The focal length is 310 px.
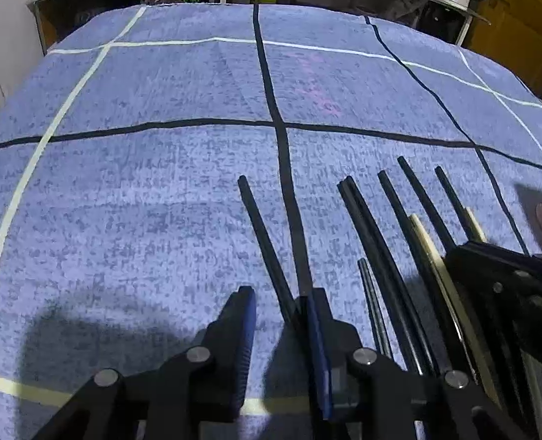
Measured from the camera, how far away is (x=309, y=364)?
0.113 m

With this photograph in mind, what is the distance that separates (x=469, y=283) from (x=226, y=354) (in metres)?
0.122

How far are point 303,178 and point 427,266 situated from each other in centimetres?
8.4

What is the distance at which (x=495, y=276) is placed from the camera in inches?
4.40

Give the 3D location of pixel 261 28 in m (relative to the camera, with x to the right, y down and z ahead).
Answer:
(-0.012, -0.219, 0.300)

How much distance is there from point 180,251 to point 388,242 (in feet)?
0.342

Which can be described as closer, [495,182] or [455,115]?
[495,182]

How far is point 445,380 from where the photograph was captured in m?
0.062

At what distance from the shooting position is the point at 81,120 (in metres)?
0.179

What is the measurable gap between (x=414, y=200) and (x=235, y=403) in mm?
152

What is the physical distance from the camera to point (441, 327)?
4.98 inches

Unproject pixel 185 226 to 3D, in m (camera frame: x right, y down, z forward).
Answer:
(-0.041, 0.003, 0.142)

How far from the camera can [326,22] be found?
340 millimetres

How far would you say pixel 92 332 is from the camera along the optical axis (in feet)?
0.349

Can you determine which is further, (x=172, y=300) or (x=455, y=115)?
(x=455, y=115)

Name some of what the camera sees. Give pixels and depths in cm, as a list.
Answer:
- blue checked cloth (135, 200): 14.6 cm

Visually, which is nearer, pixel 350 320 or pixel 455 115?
pixel 350 320

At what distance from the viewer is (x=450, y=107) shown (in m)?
0.247
